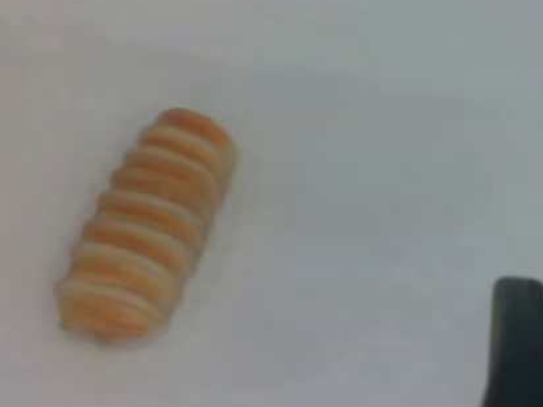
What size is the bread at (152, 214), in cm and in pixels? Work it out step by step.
True size ≈ 14.2 cm
Opposite edges: (96, 338), (199, 113)
Size in the image = sqrt((199 - 96)^2 + (338 - 113)^2) = 247 px
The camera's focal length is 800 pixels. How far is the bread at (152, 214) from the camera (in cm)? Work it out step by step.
Distance = focal length * true size / size in the image = 800 * 14.2 / 247 = 46.0 cm
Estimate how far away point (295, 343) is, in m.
0.470
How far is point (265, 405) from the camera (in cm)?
44.8
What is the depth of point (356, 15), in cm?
61.5
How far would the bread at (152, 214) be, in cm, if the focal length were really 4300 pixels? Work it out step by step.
Distance = focal length * true size / size in the image = 4300 * 14.2 / 247 = 247.2 cm
